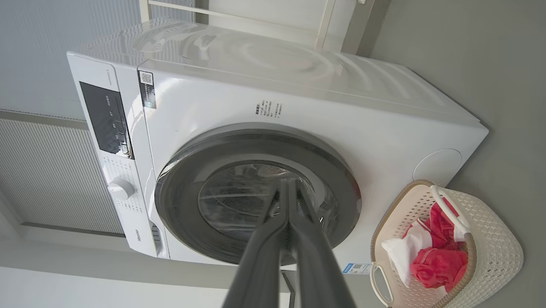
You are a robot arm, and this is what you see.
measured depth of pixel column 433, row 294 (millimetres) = 521
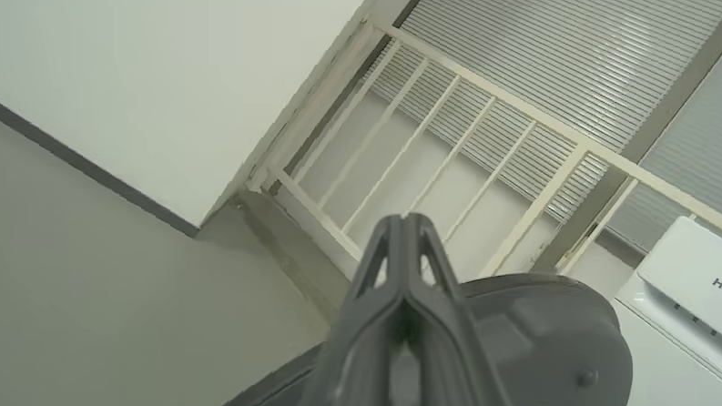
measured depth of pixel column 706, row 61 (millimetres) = 1223
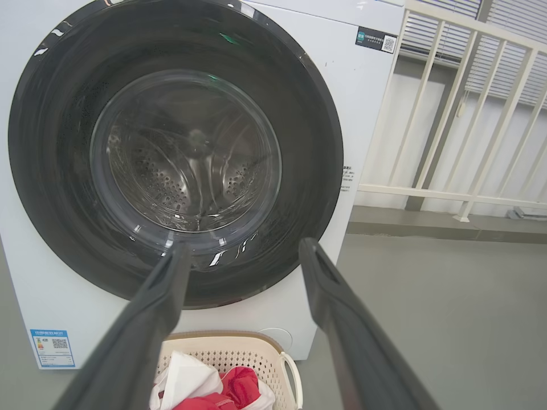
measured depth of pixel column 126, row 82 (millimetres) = 381
